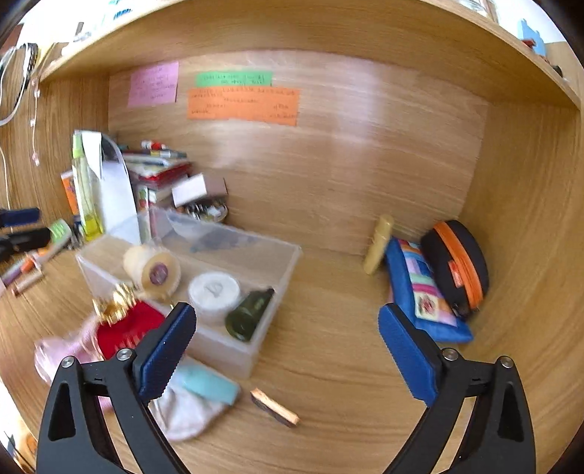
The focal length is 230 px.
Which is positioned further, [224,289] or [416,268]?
[416,268]

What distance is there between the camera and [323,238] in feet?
1.384

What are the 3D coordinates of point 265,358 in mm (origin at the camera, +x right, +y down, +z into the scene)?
(-29, 132, 225)

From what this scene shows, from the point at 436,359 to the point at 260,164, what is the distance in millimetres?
378

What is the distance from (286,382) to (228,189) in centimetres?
33.7

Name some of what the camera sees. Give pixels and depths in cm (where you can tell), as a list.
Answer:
- cream jar (151,269): 23.9 cm
- yellow tube (379,239): 34.2 cm
- clear plastic bin (286,263)
- white round tub (214,291): 25.7 cm
- red pouch (129,327): 15.1 cm
- dark green bottle (248,312): 22.0 cm

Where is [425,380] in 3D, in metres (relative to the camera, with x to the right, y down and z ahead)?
(0.046, 0.048, 0.057)

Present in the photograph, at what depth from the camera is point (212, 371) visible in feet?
0.591

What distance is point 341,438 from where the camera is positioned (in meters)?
0.151

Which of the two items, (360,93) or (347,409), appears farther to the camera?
(360,93)

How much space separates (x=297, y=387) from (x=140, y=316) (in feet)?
0.540

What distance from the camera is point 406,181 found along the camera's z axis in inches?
13.45

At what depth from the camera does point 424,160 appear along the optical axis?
318 millimetres

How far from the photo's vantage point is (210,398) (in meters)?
0.152

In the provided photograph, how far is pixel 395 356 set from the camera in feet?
0.281

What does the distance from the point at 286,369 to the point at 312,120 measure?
34.6 centimetres

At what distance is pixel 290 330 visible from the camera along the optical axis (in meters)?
0.264
